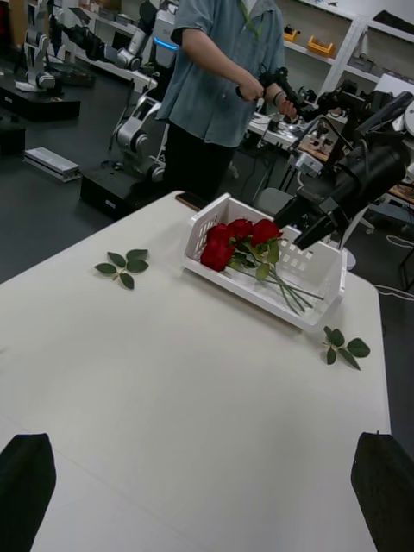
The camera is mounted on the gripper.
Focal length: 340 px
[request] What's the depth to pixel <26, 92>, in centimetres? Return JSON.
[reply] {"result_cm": 331.3}
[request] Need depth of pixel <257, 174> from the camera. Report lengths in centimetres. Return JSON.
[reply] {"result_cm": 376.3}
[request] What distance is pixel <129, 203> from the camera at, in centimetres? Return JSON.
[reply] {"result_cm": 220.8}
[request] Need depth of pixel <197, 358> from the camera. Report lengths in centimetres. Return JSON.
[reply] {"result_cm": 59.9}
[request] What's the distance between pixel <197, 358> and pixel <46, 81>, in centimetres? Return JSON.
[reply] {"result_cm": 387.2}
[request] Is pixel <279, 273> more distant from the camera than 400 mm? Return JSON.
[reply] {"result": true}
